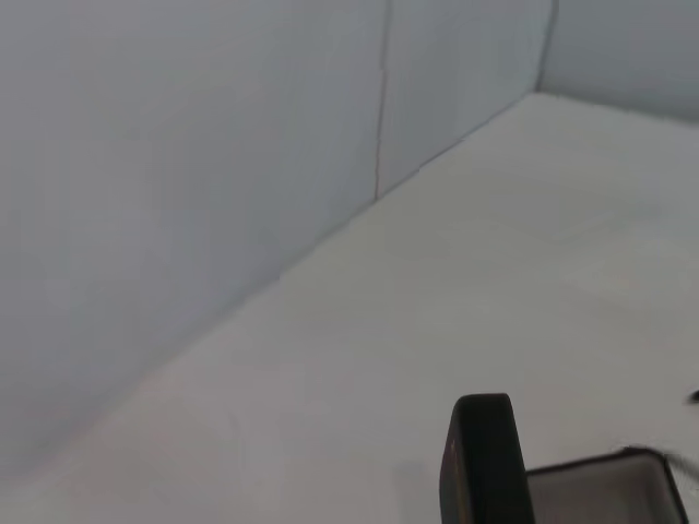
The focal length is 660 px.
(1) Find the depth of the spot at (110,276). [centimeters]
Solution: 35.3 cm, roughly.
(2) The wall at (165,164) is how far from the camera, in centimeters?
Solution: Its depth is about 35.9 cm.
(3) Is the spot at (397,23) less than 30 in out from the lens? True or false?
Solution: true
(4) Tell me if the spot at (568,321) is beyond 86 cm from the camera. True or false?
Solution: false
